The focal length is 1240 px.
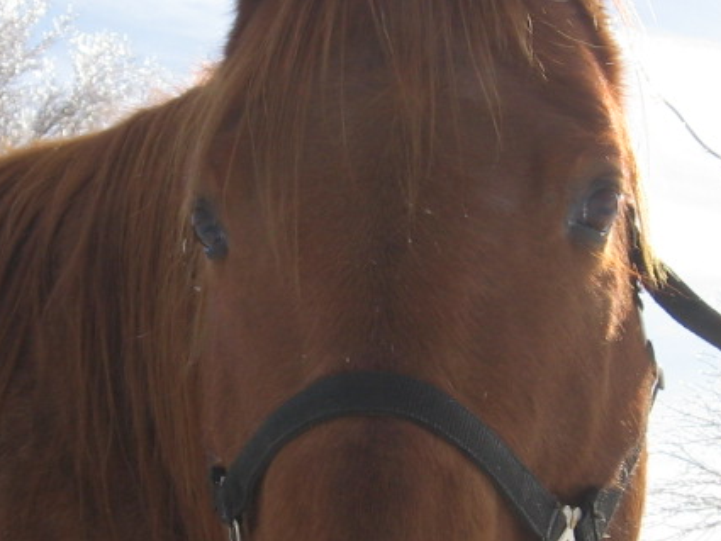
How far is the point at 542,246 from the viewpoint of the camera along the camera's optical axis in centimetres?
186

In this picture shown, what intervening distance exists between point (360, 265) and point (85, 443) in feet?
2.58

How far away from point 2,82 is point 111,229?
23802 mm

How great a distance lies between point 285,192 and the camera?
1.86 metres

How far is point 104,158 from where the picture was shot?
8.53ft

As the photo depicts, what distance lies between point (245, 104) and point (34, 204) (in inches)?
30.9

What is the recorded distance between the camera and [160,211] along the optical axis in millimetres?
2409

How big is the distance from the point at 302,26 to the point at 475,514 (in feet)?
2.85

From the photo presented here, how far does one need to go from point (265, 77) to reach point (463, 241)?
0.46 metres

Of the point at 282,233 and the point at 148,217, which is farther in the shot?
the point at 148,217

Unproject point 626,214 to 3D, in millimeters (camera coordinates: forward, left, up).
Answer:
(2306, -497, 104)

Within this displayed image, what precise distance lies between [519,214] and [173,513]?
85 cm

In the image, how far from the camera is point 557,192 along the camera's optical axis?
6.24 feet

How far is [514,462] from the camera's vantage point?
172 centimetres

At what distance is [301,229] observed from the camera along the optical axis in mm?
1825

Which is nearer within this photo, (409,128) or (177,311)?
(409,128)

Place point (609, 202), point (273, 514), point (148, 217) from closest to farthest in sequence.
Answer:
1. point (273, 514)
2. point (609, 202)
3. point (148, 217)

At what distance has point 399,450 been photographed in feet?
5.23

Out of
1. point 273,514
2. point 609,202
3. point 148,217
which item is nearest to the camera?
point 273,514

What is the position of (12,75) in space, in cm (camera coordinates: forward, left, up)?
(2526, 685, 381)

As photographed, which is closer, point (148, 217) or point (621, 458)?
point (621, 458)

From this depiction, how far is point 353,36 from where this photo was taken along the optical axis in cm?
203

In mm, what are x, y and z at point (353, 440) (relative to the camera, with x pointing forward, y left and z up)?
(1601, 9, -221)
